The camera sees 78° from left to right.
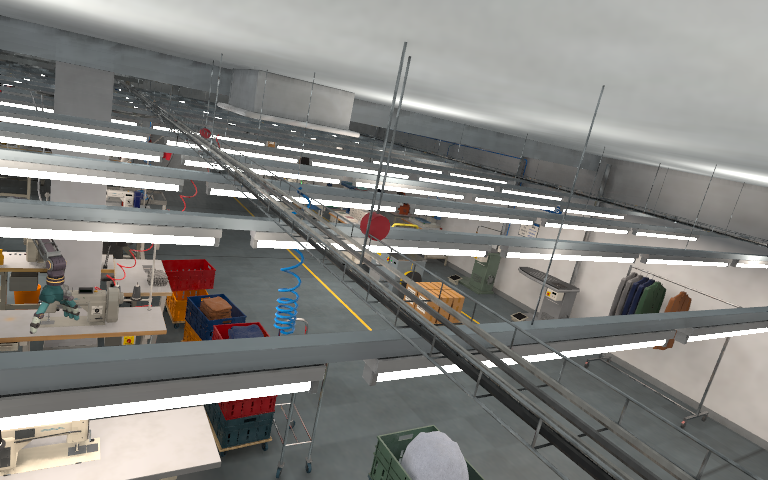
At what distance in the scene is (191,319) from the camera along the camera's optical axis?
4977 millimetres

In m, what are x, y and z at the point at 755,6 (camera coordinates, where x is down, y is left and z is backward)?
(-0.242, -0.386, -0.495)

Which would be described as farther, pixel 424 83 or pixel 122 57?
pixel 122 57

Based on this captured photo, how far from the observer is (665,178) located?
6874mm

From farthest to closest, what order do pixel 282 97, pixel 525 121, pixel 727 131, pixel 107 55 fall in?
pixel 107 55, pixel 282 97, pixel 525 121, pixel 727 131

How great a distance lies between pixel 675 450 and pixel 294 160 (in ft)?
17.066

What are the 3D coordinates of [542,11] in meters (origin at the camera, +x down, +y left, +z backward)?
(-0.319, -0.221, -0.666)

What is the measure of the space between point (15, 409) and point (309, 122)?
347.4 centimetres

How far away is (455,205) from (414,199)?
366 millimetres

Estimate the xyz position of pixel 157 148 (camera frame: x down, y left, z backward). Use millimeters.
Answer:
(-609, 1507, -3173)

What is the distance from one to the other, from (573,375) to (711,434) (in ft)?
5.433

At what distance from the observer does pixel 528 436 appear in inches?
195.75

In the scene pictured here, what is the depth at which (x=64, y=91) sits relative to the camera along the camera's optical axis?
400.6 cm

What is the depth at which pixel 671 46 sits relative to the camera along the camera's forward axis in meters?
0.704

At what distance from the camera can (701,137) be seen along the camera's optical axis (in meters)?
1.838

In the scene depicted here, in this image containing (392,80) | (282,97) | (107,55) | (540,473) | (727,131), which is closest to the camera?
(727,131)

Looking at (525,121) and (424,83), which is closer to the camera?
(424,83)

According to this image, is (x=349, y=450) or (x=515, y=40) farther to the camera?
(x=349, y=450)

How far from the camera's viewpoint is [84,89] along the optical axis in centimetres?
407.0

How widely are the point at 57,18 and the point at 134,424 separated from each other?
2431mm

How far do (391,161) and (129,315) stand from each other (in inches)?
148.86

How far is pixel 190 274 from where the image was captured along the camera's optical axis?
578.1 cm

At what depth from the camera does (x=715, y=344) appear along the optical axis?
20.447ft
